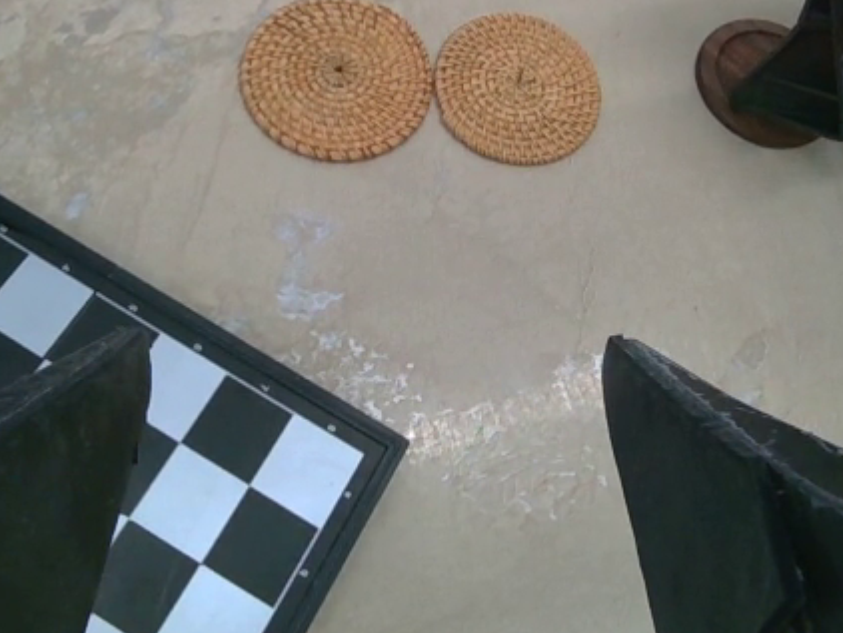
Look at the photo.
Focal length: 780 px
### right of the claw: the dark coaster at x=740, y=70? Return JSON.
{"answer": true}

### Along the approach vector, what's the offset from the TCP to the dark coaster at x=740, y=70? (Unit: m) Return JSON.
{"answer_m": 0.302}

